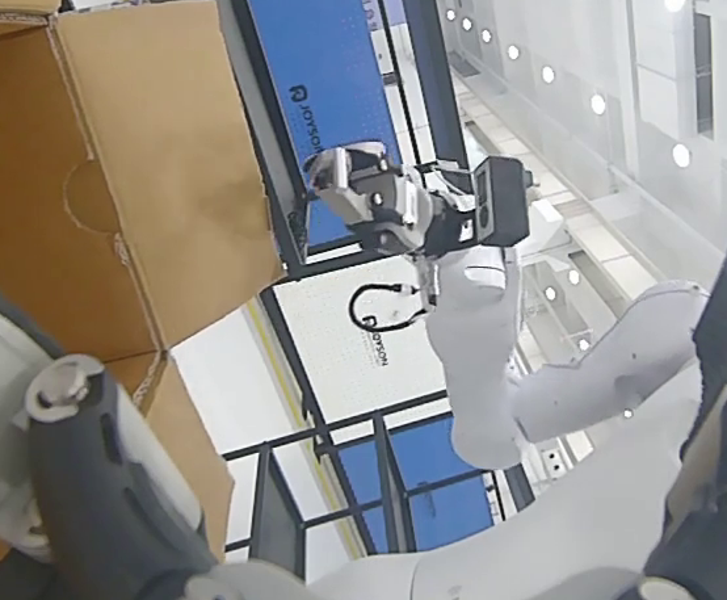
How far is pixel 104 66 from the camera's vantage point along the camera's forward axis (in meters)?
0.408

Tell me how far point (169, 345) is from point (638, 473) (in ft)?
1.227

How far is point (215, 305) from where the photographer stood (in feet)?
1.624

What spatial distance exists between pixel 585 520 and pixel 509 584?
8.0 cm

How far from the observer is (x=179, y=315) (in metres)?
0.472

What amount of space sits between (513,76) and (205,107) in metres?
8.567

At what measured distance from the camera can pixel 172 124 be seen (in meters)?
0.453

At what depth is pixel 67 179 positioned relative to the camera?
0.421 metres

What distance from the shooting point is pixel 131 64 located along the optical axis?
422 mm

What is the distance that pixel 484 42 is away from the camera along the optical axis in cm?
838.7

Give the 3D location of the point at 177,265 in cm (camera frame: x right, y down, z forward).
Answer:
(-13.3, -2.5, 46.9)

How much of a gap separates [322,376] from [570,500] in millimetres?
3416

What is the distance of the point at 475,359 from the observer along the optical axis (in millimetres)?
737

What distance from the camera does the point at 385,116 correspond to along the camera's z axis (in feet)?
10.297

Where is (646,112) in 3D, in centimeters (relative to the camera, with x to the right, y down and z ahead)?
(323.2, -211.7, 669.1)

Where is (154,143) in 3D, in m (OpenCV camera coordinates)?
(-0.147, -0.109, 0.444)
